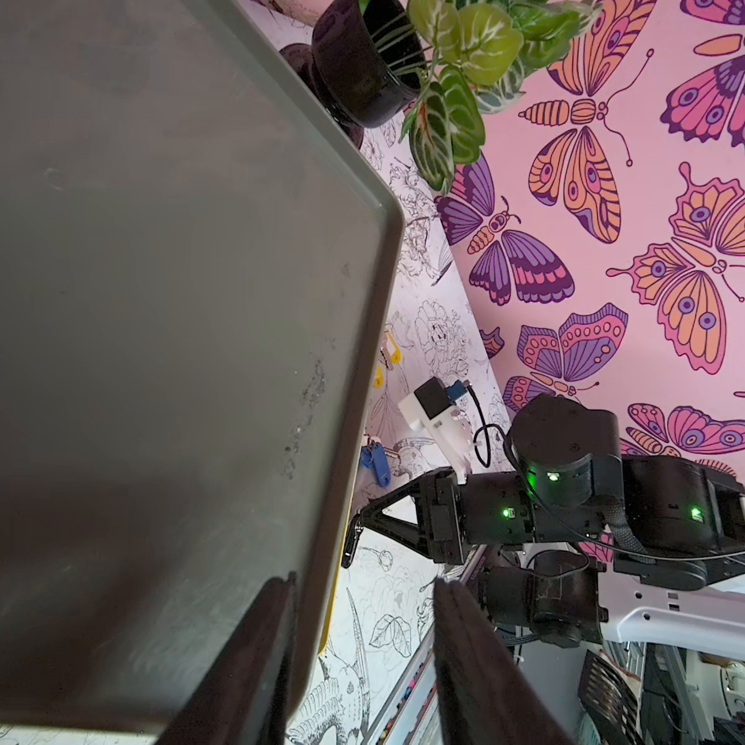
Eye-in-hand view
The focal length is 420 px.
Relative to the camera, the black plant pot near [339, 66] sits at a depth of 329 mm.
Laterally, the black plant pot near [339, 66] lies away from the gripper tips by 23 mm left.
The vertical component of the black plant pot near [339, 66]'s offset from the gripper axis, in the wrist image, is 137 mm up.
